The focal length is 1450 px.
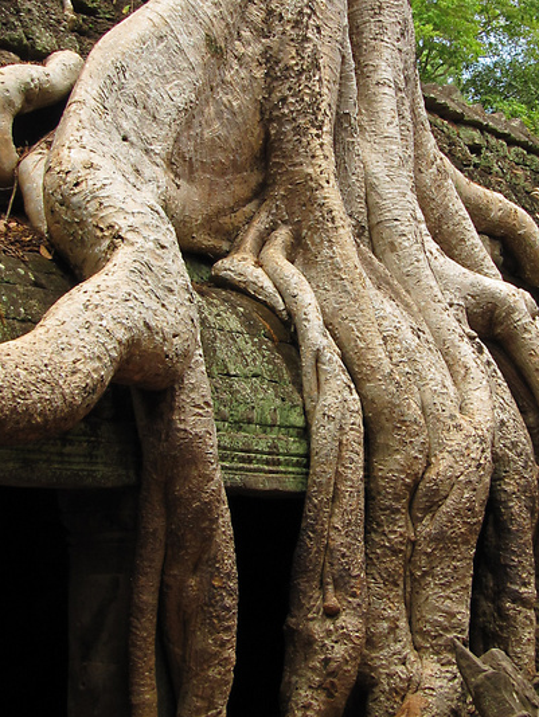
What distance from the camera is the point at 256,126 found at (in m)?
6.21

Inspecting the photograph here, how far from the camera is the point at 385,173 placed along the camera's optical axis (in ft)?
22.0

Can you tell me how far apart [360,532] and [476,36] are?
1224 centimetres

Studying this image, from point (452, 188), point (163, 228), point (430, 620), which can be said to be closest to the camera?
point (163, 228)

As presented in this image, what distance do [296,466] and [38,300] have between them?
137cm

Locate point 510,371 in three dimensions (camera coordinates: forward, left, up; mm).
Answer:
(7238, -1206, -64)

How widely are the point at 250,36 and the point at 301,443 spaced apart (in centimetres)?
180

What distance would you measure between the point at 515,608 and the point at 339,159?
7.16 feet

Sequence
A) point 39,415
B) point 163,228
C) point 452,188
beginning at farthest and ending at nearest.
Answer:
point 452,188 > point 163,228 > point 39,415

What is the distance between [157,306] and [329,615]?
1535mm

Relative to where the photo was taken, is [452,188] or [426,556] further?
[452,188]

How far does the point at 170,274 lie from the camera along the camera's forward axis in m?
4.91

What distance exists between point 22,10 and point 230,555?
2.48 meters

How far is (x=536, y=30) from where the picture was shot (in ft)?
58.3

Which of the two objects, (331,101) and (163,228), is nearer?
(163,228)

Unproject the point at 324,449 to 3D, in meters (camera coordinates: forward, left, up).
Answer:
(5.68, -0.22, -0.35)

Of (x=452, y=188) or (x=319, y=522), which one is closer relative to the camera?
(x=319, y=522)

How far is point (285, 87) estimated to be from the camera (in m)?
6.26

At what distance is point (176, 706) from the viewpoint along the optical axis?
5059mm

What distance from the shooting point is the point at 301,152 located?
20.4 ft

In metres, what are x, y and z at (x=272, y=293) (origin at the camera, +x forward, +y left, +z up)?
(5.94, -0.01, 0.27)

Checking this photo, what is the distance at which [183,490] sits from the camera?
16.1 feet

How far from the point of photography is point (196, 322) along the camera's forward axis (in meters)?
5.01
